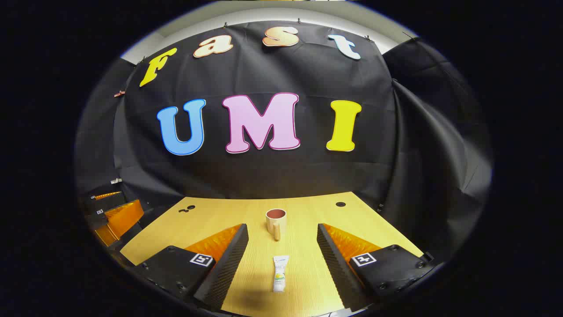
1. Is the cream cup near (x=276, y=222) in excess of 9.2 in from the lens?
yep
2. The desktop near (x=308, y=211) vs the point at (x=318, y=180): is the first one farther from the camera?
nope
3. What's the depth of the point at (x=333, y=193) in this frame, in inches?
31.9
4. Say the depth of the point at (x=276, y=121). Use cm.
63.6
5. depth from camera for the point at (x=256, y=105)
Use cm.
59.7
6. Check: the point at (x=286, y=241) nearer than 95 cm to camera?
yep
